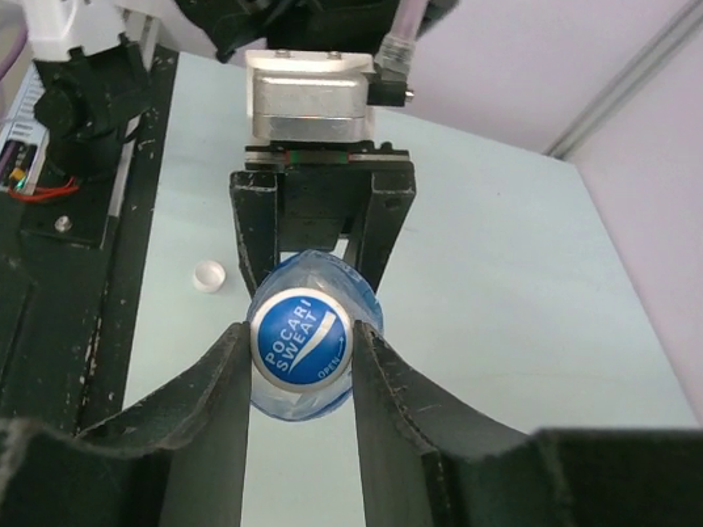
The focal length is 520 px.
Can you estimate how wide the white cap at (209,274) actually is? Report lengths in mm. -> That'd be about 32 mm.
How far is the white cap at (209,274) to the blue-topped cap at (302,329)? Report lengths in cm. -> That's roughly 38.9 cm.
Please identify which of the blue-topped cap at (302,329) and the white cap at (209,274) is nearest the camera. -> I'd say the blue-topped cap.
